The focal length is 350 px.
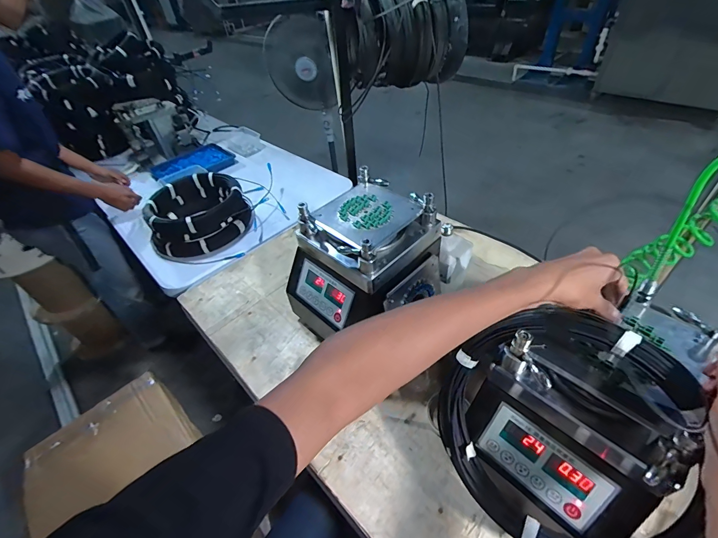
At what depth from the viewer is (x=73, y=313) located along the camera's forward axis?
170.7 centimetres

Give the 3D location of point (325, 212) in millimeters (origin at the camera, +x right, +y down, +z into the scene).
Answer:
(-67, -115, 715)

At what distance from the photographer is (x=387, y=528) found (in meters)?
0.551

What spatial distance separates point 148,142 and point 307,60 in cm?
99.4

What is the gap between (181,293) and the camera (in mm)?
1011

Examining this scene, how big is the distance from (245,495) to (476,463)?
0.396 meters

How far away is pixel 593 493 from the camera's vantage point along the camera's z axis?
1.414 ft

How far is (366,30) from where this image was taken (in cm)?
102.6

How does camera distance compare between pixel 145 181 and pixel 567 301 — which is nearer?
pixel 567 301

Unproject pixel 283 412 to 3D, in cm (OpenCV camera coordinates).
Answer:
(-6.0, 11.4, 28.0)

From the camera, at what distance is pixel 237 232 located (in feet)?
3.846

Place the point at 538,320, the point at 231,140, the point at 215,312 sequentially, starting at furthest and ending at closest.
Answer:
the point at 231,140, the point at 215,312, the point at 538,320

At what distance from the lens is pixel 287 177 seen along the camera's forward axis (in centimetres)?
154.4

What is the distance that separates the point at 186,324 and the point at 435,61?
1.594 meters

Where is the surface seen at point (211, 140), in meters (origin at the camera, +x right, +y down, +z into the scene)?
(-0.752, -0.654, 1.798)

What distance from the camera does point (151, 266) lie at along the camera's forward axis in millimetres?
1194

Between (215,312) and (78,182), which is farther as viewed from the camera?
(78,182)

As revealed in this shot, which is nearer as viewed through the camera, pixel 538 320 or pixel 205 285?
pixel 538 320

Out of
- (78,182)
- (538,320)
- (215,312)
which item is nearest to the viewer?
(538,320)

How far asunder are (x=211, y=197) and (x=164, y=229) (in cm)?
28.5

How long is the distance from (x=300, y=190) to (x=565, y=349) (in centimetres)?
124.7

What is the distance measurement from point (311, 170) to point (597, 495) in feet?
5.269

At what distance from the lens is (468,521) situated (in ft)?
1.803
